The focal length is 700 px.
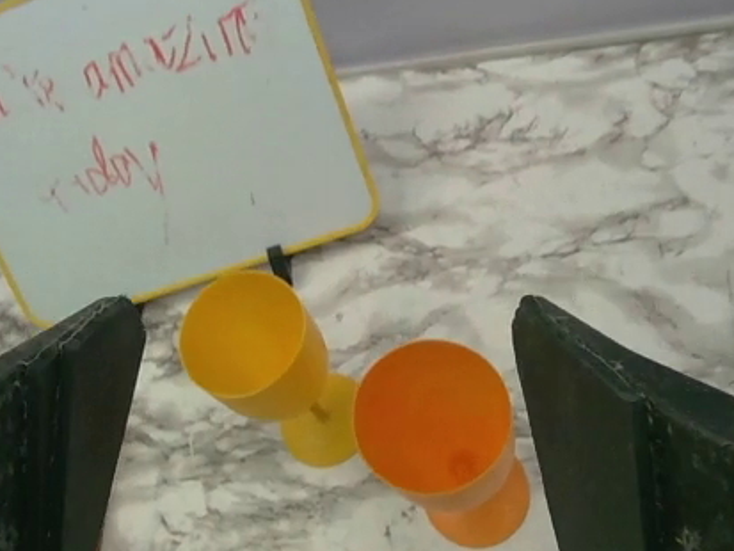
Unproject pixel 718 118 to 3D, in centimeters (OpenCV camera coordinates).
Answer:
(30.3, -13.6, 59.5)

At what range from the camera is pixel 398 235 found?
624 millimetres

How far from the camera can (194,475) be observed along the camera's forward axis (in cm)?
56.4

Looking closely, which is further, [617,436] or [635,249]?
[635,249]

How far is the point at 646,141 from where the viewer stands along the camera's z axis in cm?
60.4

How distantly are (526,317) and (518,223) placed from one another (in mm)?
473

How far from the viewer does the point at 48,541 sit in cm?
10.6

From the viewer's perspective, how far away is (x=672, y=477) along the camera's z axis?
7.8 centimetres

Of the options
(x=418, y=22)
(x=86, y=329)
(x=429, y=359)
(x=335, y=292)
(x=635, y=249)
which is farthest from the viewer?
(x=418, y=22)

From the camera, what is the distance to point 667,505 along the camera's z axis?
0.080 metres

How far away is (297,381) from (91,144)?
312mm

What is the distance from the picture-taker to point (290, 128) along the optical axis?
1.888 feet

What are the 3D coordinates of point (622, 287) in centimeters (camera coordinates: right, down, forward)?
(19.8, 0.8, 54.5)

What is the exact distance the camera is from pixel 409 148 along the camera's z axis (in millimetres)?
670

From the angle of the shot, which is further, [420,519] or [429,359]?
[420,519]

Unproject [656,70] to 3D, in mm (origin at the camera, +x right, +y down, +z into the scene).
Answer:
(269, -191, 637)

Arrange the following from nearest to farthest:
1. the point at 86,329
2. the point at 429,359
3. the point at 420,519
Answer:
the point at 86,329
the point at 429,359
the point at 420,519

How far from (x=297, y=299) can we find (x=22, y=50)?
34.5cm

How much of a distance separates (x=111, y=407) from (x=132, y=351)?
0.015 metres

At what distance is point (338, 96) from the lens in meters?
0.564

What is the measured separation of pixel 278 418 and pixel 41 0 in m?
0.389

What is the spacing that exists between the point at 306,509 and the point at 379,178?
30.2cm

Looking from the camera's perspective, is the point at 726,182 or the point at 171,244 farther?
the point at 171,244
